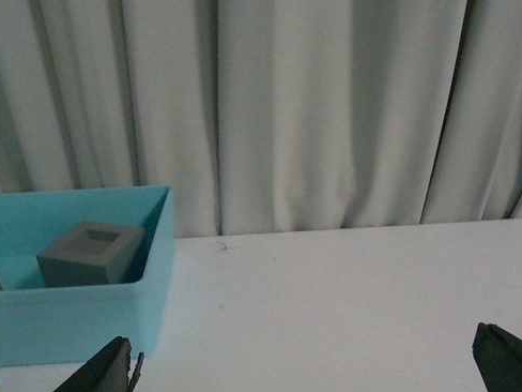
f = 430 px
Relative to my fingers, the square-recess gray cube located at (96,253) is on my left.
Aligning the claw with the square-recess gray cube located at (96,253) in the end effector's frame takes 0.188 meters to the left and 0.185 meters down.
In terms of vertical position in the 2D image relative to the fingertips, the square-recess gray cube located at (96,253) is further up.
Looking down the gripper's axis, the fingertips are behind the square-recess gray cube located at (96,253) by 0.345 meters.
